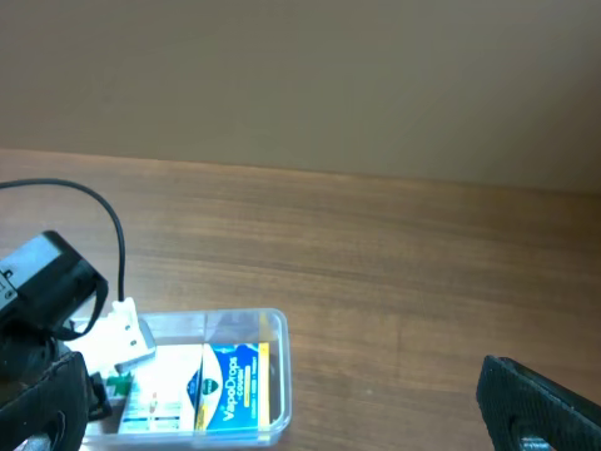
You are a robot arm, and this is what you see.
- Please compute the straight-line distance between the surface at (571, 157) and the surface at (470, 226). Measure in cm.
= 20.3
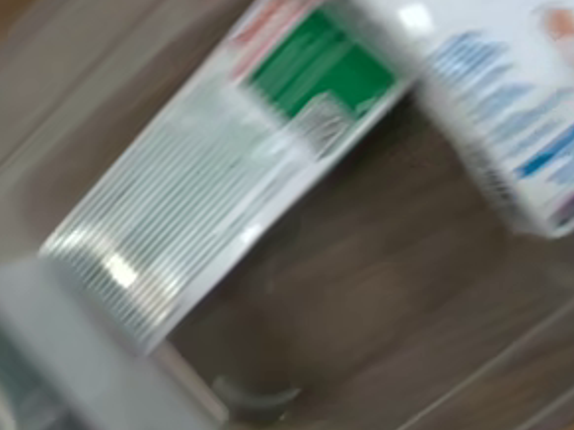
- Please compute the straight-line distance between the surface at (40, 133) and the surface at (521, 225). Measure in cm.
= 16.9
